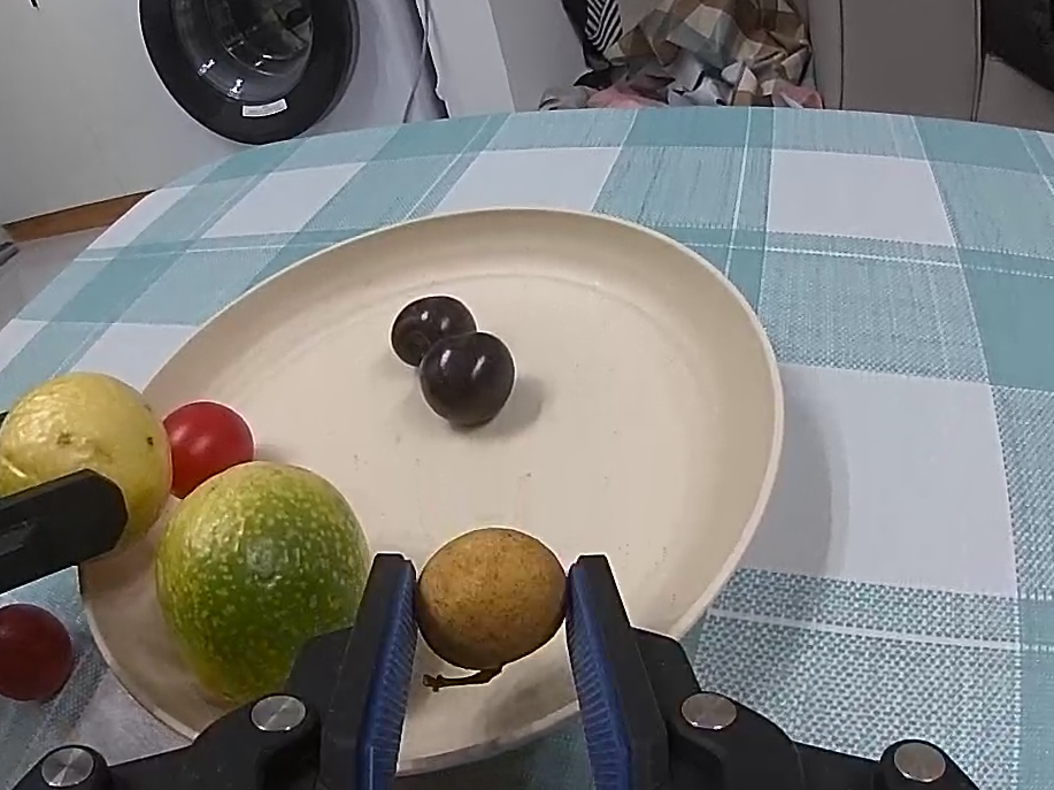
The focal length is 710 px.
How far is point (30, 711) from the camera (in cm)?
16.6
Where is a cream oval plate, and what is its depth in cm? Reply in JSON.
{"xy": [637, 435], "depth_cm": 18.5}
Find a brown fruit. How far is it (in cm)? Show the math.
Pixel: (490, 590)
Edge pixels: (490, 528), (490, 669)
Size in the image = 669 - 528 = 141 px
True size ≈ 2.3 cm
Depth = focal length · true size / size in the image = 710 · 2.3 / 141 = 11.6 cm
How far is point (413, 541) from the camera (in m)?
0.180
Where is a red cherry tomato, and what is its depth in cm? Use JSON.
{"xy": [24, 647], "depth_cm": 15.6}
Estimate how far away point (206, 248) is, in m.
0.357
